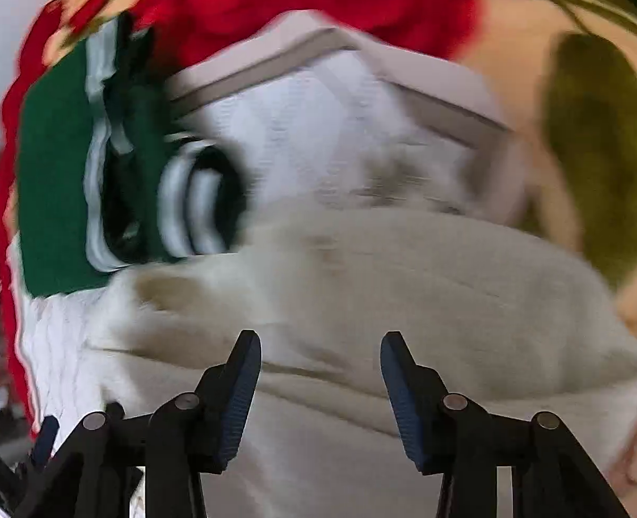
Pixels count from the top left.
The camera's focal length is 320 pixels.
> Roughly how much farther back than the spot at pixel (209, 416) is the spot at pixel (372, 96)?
around 10.1 centimeters
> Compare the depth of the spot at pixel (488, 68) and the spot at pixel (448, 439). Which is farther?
the spot at pixel (488, 68)
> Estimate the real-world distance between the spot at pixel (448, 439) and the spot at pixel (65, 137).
around 32.2 centimeters
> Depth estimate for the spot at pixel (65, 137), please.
around 20.1 centimeters
